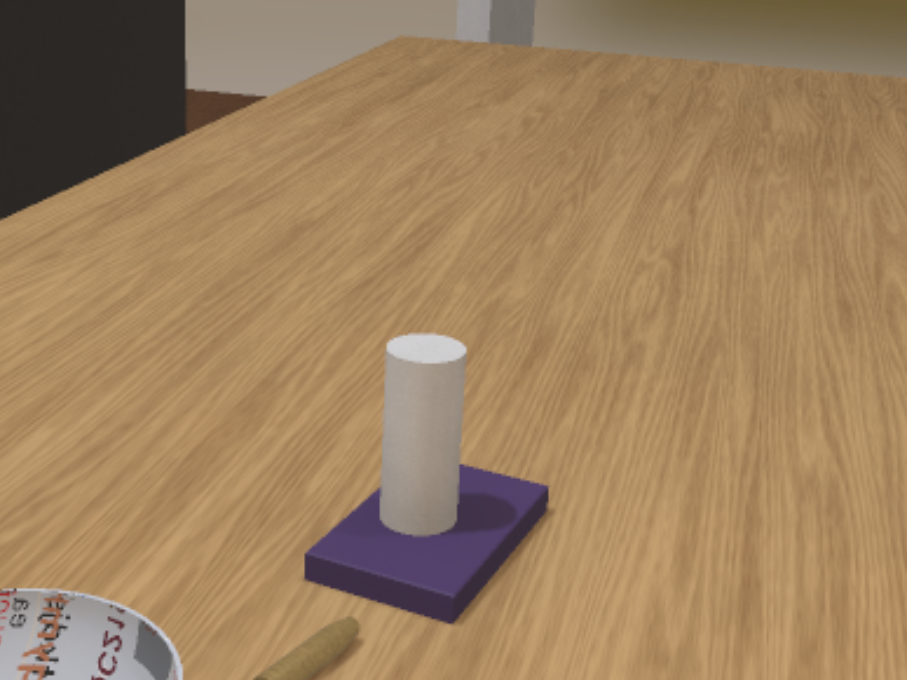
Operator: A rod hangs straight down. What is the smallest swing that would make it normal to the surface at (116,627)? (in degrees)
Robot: about 74°
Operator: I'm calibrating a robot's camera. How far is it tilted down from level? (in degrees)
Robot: about 21°
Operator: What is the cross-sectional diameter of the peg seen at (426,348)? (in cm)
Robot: about 2.1cm
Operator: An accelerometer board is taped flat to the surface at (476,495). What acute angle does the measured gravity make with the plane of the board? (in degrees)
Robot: about 90°
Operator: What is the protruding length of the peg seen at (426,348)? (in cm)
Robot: about 5.0cm
